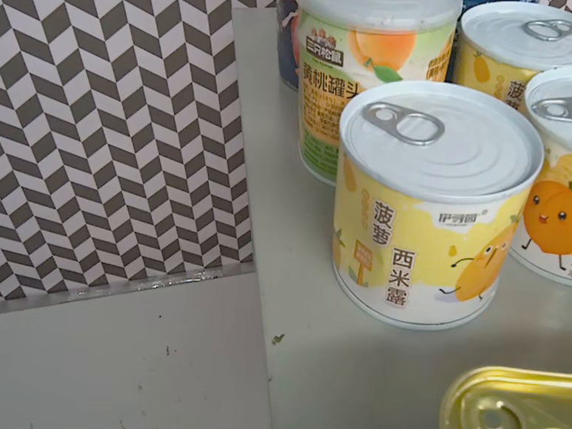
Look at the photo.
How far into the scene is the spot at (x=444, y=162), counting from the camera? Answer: 168 millimetres
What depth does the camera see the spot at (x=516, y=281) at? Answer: 207 millimetres
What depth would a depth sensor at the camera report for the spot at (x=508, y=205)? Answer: 157 millimetres
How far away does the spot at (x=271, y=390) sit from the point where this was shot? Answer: 174 millimetres
